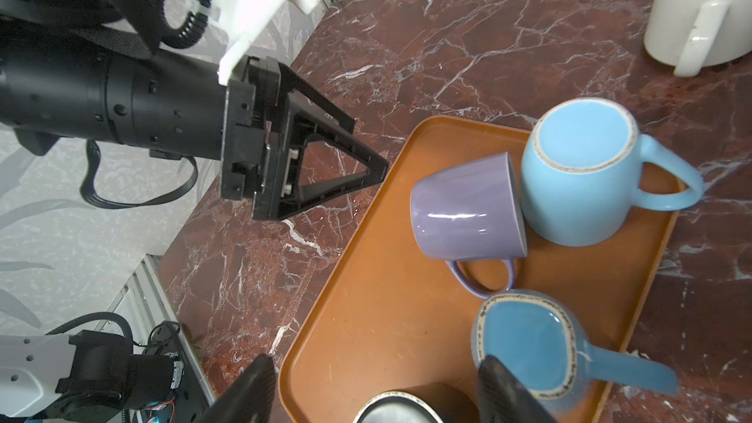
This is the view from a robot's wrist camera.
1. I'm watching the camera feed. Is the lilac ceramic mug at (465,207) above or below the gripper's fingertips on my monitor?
Above
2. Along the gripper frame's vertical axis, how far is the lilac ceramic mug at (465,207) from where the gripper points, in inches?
Down: 0.8 in
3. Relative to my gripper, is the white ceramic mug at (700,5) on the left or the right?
Right
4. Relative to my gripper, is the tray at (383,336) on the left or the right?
Right
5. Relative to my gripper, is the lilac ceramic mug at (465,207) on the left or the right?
Right
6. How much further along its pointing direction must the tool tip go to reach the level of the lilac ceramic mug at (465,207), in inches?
5.8 in
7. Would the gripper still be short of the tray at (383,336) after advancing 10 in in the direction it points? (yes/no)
No
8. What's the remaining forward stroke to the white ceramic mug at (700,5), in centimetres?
20.5 cm
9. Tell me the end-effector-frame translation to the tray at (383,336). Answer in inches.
Right: 0.6 in / down: 6.8 in / forward: 6.1 in
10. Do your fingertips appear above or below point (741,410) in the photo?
Above
